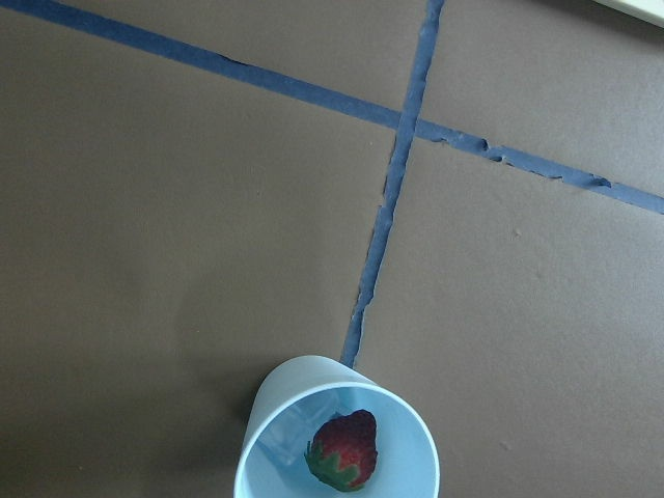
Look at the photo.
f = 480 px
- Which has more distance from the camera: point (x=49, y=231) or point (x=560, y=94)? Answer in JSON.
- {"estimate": "point (x=560, y=94)"}
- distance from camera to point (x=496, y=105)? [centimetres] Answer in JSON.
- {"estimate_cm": 27.3}
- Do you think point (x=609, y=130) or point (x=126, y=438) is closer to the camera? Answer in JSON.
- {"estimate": "point (x=126, y=438)"}
